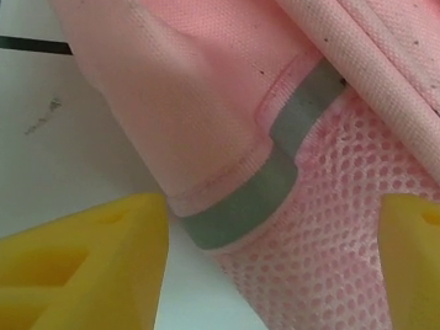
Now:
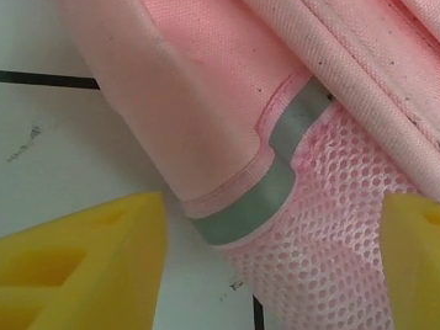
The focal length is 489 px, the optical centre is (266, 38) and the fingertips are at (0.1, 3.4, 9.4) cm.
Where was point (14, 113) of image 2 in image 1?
[32, 83]
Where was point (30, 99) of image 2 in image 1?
[49, 68]
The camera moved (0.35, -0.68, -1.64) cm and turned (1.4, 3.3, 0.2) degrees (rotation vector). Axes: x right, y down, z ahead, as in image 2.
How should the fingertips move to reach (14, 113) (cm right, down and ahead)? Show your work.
In image 1: (32, 83)
Lens distortion: small
With the camera's turn undone = (32, 83) rotated by (-1.4, -3.3, -0.2) degrees = (-4, 98)
Parallax in x = -4 - 14 = -18 px
Pixels from centre = -4 - 266 = -270 px
Depth = (focal length × move right - pixels from centre × move ahead) / parallax = (489 × 0.35 - (-270) × (-1.64)) / (-18) = (171.15 - 442.8) / (-18) = -271.65 / (-18) = 15.1 cm
Right of the camera = (x - centre x) × depth / focal length = (14 - 266) × 15.1 / 489 = -7.8 cm
Down from the camera = (y - centre y) × depth / focal length = (113 - 38) × 15.1 / 489 = 2.3 cm
From the fingertips = (right, down, depth) - fingertips = (-7.8, 2.3, 15.1) - (0.1, 3.4, 9.4) = (-7.9, -1.1, 5.7) cm
Between the fingers? no
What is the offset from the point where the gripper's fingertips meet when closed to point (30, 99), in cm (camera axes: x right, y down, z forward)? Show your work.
In image 1: (49, 68)
Lens distortion: small
With the camera's turn undone = (49, 68) rotated by (-1.4, -3.3, -0.2) degrees = (14, 82)
Parallax in y = 82 - 99 = -17 px
Pixels from centre = 82 - 38 = 44 px
Depth = (focal length × move down - pixels from centre × move ahead) / parallax = (489 × (-0.68) - 44 × (-1.64)) / (-17) = (-332.52 - (-72.16)) / (-17) = -260.36 / (-17) = 15.3 cm
Right of the camera = (x - centre x) × depth / focal length = (30 - 266) × 15.3 / 489 = -7.4 cm
Down from the camera = (y - centre y) × depth / focal length = (99 - 38) × 15.3 / 489 = 1.9 cm
From the fingertips = (right, down, depth) - fingertips = (-7.4, 1.9, 15.3) - (0.1, 3.4, 9.4) = (-7.5, -1.5, 5.9) cm
Between the fingers? no
